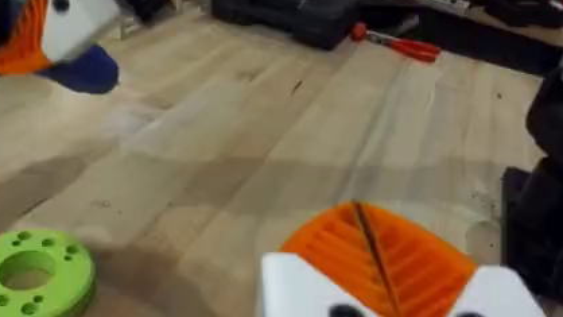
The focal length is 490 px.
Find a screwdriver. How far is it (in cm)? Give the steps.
Pixel: (419, 50)
Edge pixels: (352, 30), (438, 56)
Apparent span = √((438 − 352)² + (56 − 30)²) = 90 px
True span ≈ 15.7 cm
Distance = focal length × true span / apparent span = 490 × 15.7 / 90 = 85.5 cm
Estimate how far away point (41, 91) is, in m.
0.584
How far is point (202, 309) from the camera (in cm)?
35.9
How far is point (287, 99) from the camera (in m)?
0.656
